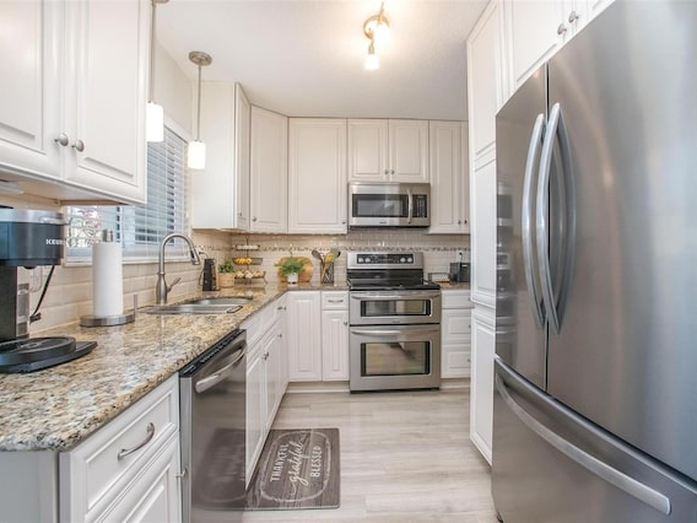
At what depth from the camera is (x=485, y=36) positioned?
69.4 inches

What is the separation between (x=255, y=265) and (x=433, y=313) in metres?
1.79

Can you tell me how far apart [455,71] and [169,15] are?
70.0 inches

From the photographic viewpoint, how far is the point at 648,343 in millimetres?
685

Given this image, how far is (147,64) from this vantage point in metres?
1.36

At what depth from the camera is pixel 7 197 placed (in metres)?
1.18

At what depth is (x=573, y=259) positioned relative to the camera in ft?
2.94

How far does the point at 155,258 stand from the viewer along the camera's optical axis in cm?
207

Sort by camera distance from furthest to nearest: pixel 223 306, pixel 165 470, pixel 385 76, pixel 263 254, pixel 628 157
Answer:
1. pixel 263 254
2. pixel 385 76
3. pixel 223 306
4. pixel 165 470
5. pixel 628 157

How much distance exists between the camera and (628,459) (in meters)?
0.73

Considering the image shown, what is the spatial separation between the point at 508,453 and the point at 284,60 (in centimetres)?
250

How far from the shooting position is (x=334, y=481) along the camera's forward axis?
1.78 m

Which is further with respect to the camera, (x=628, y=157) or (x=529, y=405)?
(x=529, y=405)

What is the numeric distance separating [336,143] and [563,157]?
2.59m

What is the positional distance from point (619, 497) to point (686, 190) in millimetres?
685

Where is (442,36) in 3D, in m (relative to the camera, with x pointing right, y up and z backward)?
(0.55, 1.31, -1.97)

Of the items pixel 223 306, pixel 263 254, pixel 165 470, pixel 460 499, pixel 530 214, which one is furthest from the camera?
pixel 263 254

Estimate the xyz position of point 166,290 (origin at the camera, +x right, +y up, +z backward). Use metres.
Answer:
(-1.00, -0.16, -1.93)

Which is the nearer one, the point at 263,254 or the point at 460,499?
the point at 460,499

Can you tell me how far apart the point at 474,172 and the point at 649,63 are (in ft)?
3.97

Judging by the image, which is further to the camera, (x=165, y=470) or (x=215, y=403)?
(x=215, y=403)

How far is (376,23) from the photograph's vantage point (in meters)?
1.82

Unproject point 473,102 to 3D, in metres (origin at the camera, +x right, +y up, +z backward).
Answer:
(0.71, 0.90, -1.91)
